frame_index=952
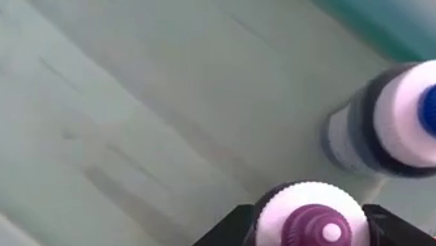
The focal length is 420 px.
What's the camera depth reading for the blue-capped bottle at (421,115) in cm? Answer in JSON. {"value_cm": 10.5}
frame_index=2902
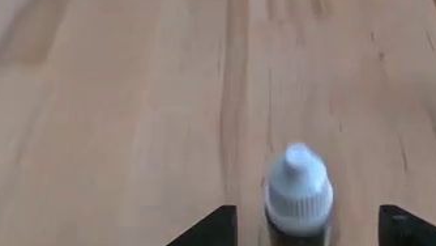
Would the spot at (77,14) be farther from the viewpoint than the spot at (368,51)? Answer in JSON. {"value": true}
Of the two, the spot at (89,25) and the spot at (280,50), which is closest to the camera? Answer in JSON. {"value": "spot at (280,50)"}
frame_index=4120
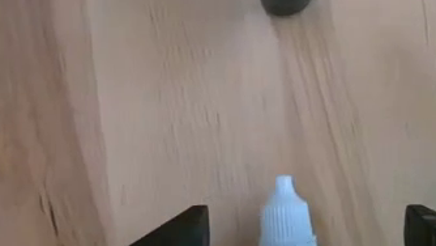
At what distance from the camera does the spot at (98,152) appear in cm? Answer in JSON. {"value_cm": 15.0}
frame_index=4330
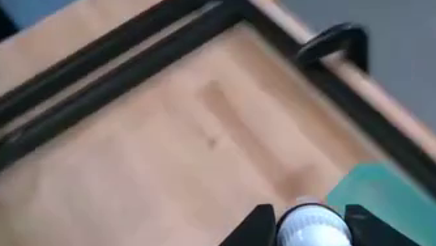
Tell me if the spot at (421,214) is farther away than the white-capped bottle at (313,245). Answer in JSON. {"value": true}
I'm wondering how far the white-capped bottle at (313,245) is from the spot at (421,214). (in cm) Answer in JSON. {"value_cm": 27.5}
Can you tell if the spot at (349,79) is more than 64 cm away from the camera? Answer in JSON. {"value": false}
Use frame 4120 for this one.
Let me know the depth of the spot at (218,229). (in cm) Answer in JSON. {"value_cm": 13.6}
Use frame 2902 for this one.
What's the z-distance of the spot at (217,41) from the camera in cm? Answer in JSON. {"value_cm": 19.8}
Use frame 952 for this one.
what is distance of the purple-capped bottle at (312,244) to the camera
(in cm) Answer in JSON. {"value_cm": 8.6}
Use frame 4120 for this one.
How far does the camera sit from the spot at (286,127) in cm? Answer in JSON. {"value_cm": 13.8}
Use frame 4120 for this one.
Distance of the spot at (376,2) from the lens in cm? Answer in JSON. {"value_cm": 14.1}
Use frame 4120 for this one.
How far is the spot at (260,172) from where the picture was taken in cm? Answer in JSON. {"value_cm": 13.7}
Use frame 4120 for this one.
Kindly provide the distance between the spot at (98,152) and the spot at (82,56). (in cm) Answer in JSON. {"value_cm": 3.5}
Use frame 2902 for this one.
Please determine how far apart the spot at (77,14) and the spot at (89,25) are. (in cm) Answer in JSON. {"value_cm": 1.2}
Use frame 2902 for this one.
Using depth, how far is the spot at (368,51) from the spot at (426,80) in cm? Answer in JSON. {"value_cm": 2.8}
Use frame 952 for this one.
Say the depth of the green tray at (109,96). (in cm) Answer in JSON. {"value_cm": 20.7}
